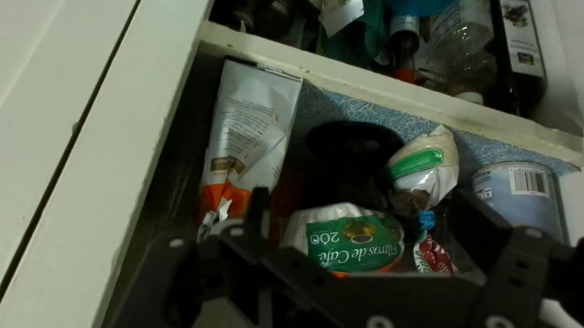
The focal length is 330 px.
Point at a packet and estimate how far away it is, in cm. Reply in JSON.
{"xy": [251, 123], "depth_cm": 27.0}
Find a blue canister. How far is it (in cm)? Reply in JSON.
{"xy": [515, 196], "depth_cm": 37.3}
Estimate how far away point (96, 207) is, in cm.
19.4
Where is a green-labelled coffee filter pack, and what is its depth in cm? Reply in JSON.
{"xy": [356, 242], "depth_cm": 29.6}
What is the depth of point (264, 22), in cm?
42.7
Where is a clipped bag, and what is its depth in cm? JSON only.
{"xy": [424, 169], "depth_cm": 35.1}
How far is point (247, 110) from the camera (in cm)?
27.2
